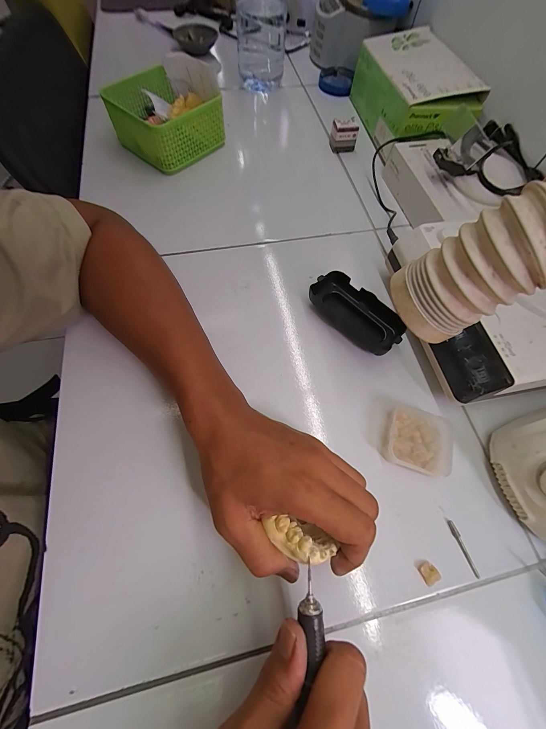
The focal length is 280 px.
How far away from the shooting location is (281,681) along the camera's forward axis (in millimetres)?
159

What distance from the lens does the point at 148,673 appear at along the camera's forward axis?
7.98 inches

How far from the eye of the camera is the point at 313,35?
604mm

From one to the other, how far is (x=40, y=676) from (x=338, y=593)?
220 millimetres

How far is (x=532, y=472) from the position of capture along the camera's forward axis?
0.767ft

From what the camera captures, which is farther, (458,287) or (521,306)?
(521,306)

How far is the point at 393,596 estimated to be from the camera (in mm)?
226

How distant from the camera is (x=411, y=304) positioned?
0.193 m

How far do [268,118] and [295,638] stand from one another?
0.792m

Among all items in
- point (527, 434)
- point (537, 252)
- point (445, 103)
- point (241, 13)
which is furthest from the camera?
point (241, 13)

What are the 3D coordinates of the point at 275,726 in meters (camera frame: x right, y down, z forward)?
(0.001, 0.194, 0.152)

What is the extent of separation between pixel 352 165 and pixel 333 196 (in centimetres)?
42.6

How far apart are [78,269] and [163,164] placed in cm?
26.2

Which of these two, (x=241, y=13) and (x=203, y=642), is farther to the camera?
(x=241, y=13)

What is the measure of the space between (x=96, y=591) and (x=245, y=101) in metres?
0.795

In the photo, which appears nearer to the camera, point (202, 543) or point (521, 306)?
point (202, 543)

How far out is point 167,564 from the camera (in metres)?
0.231

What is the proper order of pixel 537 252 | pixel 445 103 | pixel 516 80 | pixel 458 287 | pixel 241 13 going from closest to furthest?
pixel 537 252 < pixel 458 287 < pixel 445 103 < pixel 241 13 < pixel 516 80

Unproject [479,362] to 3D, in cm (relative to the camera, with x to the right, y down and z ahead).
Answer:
(18.4, -0.2, 25.1)

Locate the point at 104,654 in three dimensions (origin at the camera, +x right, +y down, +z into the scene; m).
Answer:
(-0.122, 0.211, 0.206)

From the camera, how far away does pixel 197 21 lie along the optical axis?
2.157 ft

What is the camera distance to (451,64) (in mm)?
428

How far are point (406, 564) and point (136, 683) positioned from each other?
21.8 cm
